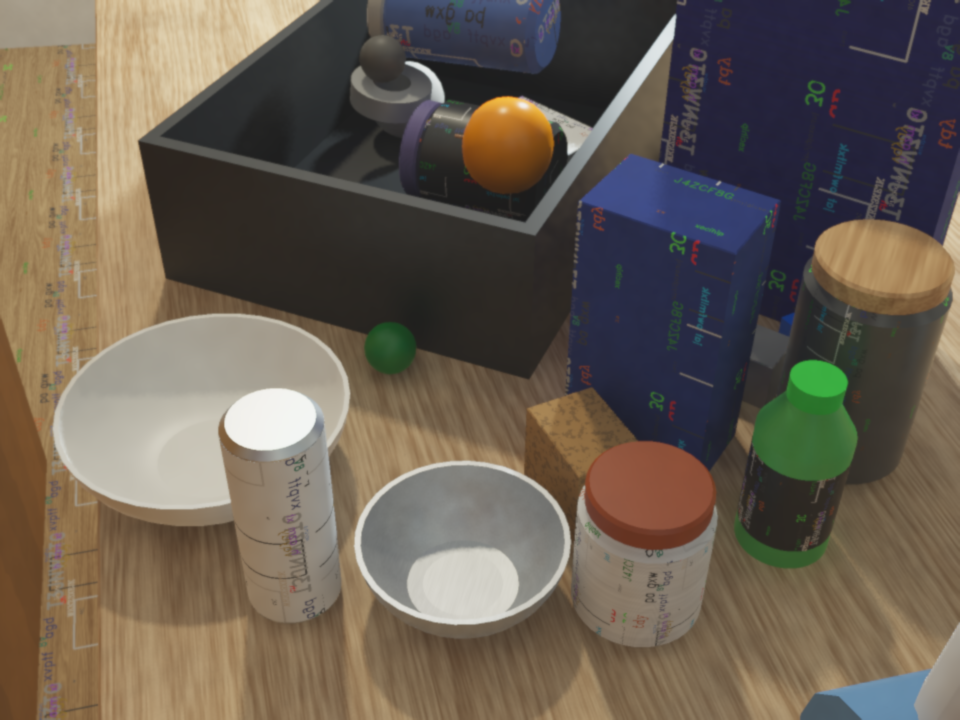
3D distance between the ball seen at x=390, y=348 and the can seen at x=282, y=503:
22.4 centimeters.
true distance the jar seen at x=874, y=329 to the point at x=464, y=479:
24.9 centimeters.
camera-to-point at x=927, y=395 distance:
81.4 centimeters.
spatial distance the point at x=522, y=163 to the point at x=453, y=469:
25.4 centimeters.
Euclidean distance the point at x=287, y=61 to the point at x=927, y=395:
56.2 centimeters.
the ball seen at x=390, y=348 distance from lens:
80.4 centimeters.
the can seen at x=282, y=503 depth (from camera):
59.8 centimeters.
